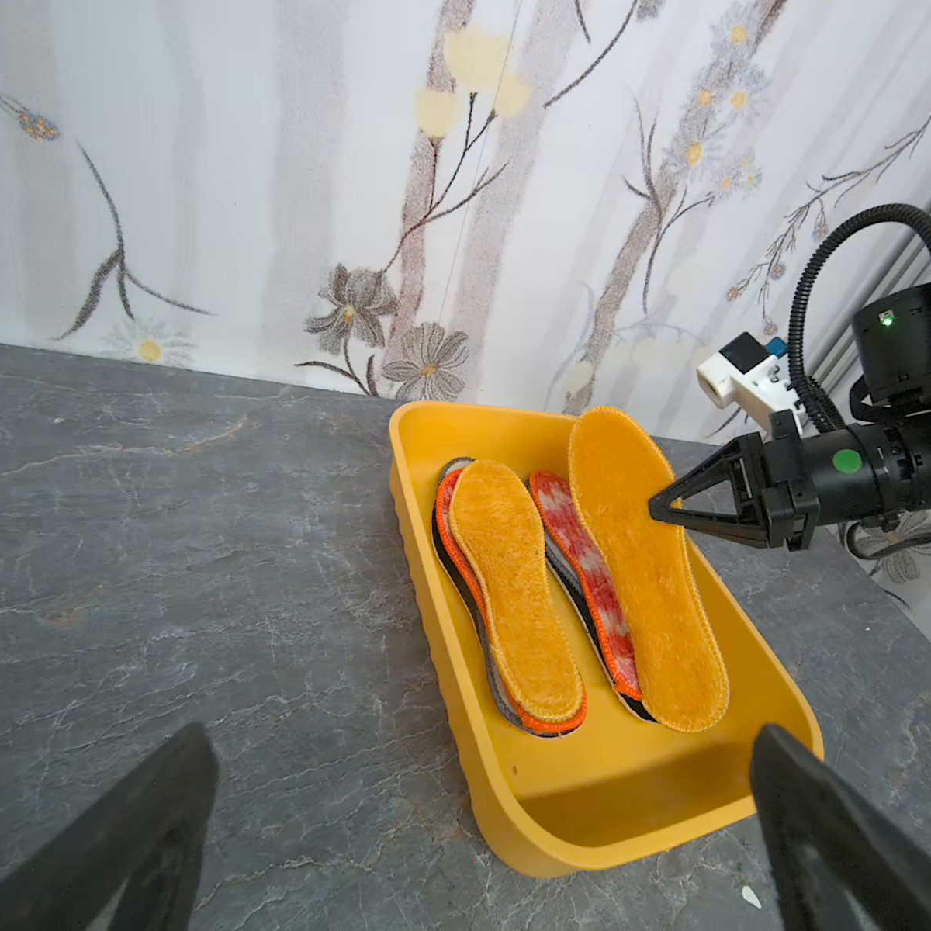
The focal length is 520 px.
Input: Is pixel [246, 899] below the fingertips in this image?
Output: yes
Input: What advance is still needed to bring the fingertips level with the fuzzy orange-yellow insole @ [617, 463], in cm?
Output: 31.2cm
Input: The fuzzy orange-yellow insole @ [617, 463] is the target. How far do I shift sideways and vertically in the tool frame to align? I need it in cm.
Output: right by 10.5cm, down by 10.5cm
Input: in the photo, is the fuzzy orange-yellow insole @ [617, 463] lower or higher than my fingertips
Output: higher
